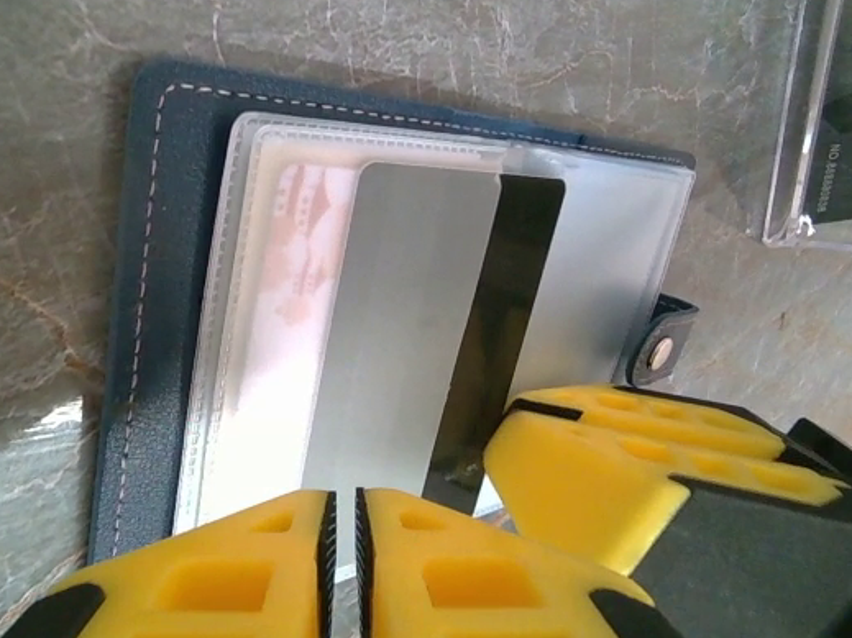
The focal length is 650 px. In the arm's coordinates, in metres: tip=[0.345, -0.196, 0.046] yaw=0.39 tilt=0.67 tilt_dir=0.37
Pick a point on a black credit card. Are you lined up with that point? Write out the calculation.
Black credit card: pixel (839, 182)
Spot straight below the gripper: (253, 428)
Gap right in the picture ~ 0.227 m
Gap up in the picture ~ -0.003 m
Picture right, in the arm's axes = (cos(yaw), sin(yaw)) = (cos(0.39), sin(0.39)) = (0.925, 0.380)
Picture up, in the arm's axes = (-sin(yaw), cos(yaw)) = (-0.380, 0.925)
Move = gap right * picture right + gap up * picture up = 0.227 * (0.925, 0.380) + (-0.003) * (-0.380, 0.925) = (0.211, 0.083) m
Target = tip + move = (0.345, -0.196) + (0.211, 0.083) = (0.556, -0.113) m
Length of the move = sqrt(0.211**2 + 0.083**2) = 0.227 m
Lined up (within 0.02 m)? 0.227 >= 0.02, so no
